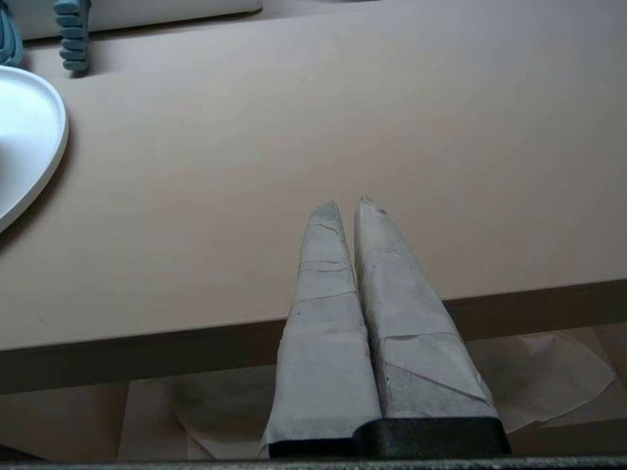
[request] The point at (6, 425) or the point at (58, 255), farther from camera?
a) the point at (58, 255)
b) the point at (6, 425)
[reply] b) the point at (6, 425)
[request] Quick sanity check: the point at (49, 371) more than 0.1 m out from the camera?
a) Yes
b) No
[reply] a) Yes
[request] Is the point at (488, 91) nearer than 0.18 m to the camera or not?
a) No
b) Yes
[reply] a) No
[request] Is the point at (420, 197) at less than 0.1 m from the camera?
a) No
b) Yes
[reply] a) No
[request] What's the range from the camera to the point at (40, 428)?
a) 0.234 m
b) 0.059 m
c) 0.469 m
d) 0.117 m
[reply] c) 0.469 m
